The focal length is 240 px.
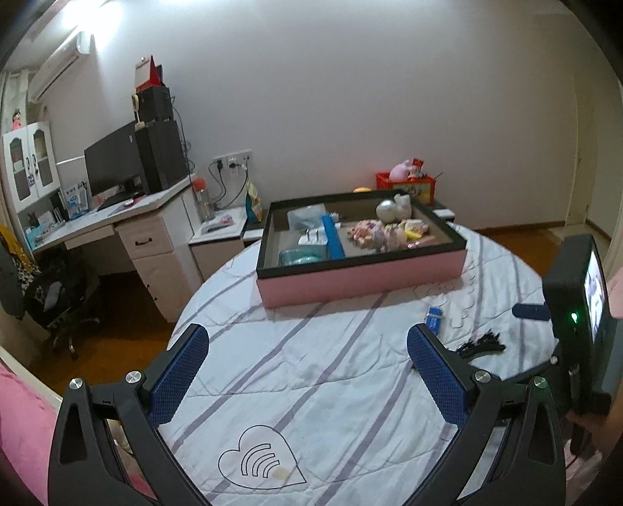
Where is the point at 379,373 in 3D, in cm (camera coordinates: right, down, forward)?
(6.8, 10.9, 19.5)

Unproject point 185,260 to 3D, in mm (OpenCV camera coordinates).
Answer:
(-600, 23, 1097)

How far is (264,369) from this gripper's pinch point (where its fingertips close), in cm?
11.9

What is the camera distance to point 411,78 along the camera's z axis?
105.1cm

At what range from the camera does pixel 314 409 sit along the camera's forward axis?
0.17 m

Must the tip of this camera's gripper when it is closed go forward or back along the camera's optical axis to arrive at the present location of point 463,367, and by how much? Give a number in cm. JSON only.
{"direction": "back", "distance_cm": 6.5}

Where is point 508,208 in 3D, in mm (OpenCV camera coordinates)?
(1793, -424, 1518)

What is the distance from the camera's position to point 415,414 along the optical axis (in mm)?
152

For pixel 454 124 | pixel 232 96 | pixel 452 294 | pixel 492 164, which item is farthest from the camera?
pixel 492 164

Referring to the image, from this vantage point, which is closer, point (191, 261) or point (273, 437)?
point (273, 437)

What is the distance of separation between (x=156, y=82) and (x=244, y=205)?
3.094ft

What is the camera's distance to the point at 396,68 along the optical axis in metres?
1.02

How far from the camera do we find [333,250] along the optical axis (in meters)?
0.30

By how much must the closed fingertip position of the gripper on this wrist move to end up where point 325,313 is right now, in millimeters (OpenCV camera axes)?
(24, 31, 142)

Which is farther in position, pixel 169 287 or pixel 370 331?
pixel 169 287

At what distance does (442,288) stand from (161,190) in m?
1.24

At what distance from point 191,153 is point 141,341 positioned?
117.8cm

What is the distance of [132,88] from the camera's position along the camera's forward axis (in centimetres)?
94.4

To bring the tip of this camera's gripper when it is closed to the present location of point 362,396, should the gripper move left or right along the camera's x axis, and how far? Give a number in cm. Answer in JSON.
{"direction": "right", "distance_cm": 5.0}

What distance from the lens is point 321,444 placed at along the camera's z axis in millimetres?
144

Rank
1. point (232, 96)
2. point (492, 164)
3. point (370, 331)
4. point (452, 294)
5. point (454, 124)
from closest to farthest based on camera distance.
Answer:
point (370, 331) → point (452, 294) → point (232, 96) → point (454, 124) → point (492, 164)

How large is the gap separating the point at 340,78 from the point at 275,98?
38.8 cm

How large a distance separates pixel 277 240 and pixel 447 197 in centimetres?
154.6

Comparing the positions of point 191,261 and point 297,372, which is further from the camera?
point 191,261

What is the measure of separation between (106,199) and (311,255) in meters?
1.73

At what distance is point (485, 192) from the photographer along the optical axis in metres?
1.45

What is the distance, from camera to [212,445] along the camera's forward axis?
143mm
